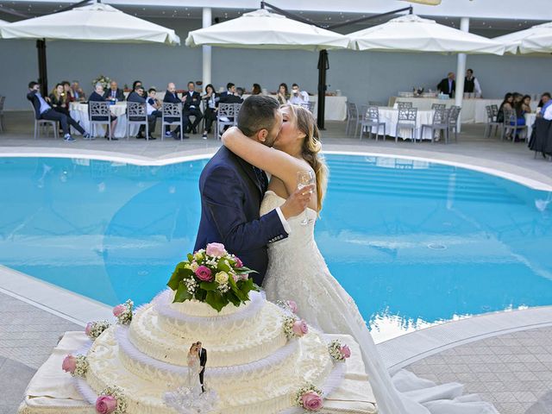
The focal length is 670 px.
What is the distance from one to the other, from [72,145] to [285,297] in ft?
38.7

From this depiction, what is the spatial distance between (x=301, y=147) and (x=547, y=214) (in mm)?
7678

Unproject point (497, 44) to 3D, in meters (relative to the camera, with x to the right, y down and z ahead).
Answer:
(5.01, -3.68, 15.28)

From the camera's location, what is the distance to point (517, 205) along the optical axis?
10344mm

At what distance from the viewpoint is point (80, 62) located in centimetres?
2352

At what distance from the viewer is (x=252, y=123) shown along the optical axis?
293 cm

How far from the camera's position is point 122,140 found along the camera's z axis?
50.1 feet

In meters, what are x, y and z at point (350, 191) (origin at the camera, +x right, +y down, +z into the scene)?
(1.24, -0.27, 11.24)

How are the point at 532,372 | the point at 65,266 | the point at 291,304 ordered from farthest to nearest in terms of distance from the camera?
the point at 65,266 → the point at 532,372 → the point at 291,304

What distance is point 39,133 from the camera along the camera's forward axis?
620 inches

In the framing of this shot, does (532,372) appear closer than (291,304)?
No

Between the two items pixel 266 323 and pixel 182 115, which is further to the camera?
pixel 182 115

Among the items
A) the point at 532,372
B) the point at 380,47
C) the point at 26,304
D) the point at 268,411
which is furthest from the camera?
the point at 380,47

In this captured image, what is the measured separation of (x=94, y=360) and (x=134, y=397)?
0.34m

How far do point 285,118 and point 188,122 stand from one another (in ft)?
44.2

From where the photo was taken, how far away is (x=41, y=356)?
4281mm

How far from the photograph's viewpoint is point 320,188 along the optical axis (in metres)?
3.35

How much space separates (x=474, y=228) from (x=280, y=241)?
21.6 ft

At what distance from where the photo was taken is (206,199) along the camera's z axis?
9.61 ft

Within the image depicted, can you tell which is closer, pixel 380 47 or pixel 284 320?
pixel 284 320

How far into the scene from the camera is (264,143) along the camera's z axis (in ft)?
9.84

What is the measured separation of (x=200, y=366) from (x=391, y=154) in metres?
12.6

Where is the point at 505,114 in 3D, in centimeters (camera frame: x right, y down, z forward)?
(577, -233, 1692)
